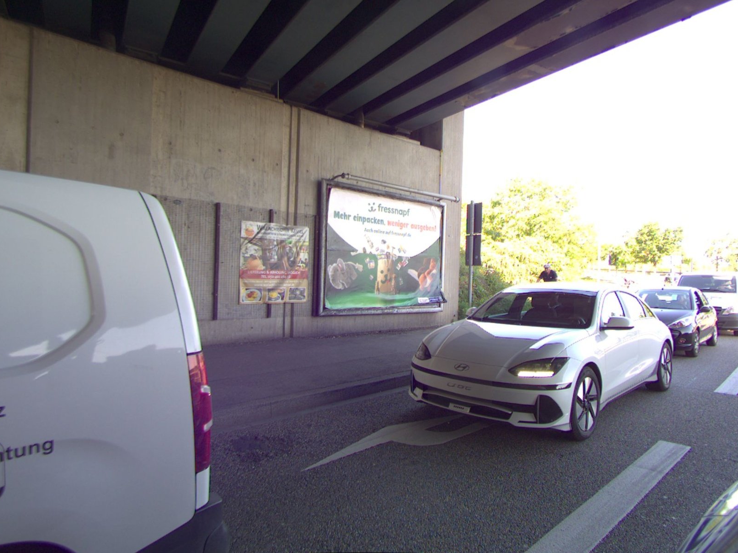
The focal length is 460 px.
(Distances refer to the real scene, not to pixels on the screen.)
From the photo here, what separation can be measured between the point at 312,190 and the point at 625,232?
64924mm

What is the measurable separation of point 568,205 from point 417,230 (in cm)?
5497

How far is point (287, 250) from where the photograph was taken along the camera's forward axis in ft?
29.4

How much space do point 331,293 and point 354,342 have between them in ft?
4.23

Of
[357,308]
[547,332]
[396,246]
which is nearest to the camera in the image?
[547,332]

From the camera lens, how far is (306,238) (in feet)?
30.5

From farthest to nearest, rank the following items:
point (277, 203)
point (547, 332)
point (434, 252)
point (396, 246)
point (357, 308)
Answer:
point (434, 252)
point (396, 246)
point (357, 308)
point (277, 203)
point (547, 332)

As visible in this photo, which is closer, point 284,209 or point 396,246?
point 284,209

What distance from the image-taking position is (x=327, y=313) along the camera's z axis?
9.47m

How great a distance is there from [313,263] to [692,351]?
7940mm

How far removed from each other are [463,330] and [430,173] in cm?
713

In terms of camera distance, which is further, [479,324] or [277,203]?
[277,203]

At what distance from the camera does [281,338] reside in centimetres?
888

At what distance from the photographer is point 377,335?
9.71 m

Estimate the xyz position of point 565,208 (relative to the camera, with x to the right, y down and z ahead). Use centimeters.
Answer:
(2349, -780, 5490)

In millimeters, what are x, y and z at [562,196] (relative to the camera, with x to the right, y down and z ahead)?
(26195, -10447, 62116)

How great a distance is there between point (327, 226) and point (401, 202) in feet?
7.45

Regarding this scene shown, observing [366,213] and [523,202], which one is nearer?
[366,213]

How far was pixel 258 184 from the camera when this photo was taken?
28.0ft

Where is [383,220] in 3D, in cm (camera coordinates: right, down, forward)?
(34, -125, 1049)

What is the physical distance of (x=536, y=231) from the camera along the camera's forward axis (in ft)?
186

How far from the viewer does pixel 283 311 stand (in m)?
9.03

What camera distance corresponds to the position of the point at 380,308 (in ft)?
34.2
